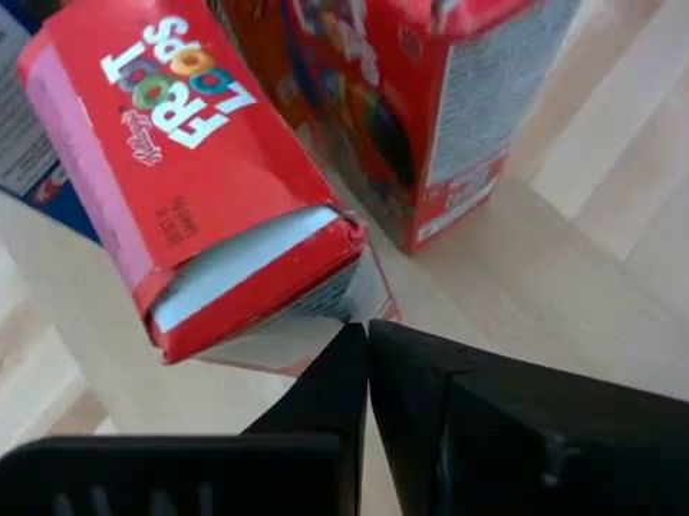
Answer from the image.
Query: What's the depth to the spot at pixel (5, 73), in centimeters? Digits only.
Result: 11.4
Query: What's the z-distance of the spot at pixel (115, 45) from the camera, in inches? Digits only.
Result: 3.1
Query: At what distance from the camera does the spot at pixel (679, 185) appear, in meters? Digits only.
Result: 0.362
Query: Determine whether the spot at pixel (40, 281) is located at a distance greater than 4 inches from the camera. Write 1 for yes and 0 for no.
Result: 1
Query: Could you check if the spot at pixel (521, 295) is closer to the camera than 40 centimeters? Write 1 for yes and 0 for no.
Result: 1
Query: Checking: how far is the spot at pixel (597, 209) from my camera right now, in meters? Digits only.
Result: 0.361
